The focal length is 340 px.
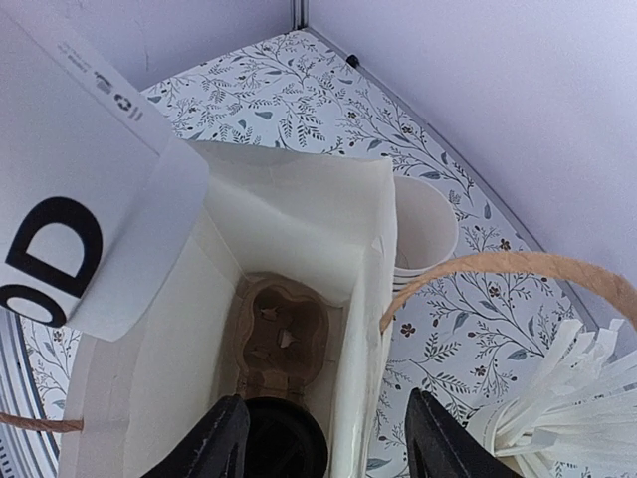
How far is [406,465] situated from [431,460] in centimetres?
31.5

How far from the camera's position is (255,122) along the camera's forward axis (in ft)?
1.697

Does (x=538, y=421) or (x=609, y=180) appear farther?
(x=609, y=180)

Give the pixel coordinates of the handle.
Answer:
(498, 267)

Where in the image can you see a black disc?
(284, 448)

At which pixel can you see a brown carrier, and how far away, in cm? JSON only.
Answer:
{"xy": [284, 339], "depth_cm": 34.8}

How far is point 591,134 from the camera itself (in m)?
0.296

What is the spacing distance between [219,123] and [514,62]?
0.446 m

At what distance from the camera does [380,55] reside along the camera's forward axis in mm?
552

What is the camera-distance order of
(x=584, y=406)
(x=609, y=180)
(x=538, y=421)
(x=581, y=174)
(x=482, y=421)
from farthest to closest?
(x=581, y=174), (x=609, y=180), (x=482, y=421), (x=538, y=421), (x=584, y=406)

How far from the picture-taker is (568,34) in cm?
25.6

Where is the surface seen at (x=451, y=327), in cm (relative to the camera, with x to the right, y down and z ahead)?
(16.0, 11.0, 38.1)

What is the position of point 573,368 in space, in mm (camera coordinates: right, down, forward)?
(161, 84, 162)

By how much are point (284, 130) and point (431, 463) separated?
500mm

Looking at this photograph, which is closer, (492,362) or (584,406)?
(584,406)

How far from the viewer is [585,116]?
0.957 ft

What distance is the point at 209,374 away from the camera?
10.61 inches

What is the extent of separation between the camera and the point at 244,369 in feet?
1.094

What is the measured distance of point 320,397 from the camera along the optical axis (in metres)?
0.333

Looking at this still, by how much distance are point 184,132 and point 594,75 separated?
1.899 ft
